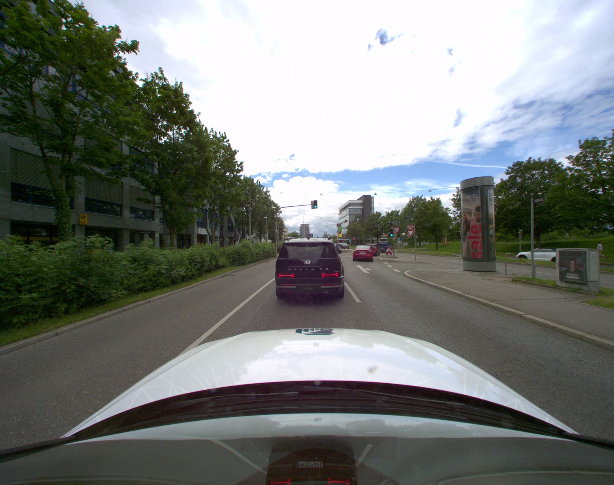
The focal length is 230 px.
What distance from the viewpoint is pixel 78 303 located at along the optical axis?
556 centimetres

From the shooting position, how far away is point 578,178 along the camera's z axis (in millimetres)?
20888

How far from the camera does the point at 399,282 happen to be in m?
8.84

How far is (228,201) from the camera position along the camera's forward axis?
28691mm

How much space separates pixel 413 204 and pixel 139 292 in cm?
6524

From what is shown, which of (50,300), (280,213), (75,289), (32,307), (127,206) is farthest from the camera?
(280,213)

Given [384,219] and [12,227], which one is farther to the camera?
[384,219]

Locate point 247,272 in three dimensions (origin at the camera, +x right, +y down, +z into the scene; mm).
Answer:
(-3807, 1826, 13620)

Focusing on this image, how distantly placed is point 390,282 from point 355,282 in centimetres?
138

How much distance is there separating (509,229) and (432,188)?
44.0 feet

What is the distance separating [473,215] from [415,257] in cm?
1636

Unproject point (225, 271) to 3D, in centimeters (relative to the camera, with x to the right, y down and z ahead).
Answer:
(-497, 171, 1325)

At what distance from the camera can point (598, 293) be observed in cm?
586

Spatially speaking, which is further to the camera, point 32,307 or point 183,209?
point 183,209

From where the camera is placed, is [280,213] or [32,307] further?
[280,213]

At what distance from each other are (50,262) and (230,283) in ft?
17.4

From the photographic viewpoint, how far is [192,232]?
30.0 metres

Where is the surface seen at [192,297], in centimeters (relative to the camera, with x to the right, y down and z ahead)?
(-371, 175, 719)

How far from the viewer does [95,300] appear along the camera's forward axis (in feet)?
20.0

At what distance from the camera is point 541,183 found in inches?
1186

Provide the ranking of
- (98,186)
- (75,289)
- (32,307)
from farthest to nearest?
(98,186)
(75,289)
(32,307)

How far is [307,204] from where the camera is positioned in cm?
2677

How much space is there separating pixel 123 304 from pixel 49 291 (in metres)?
1.53
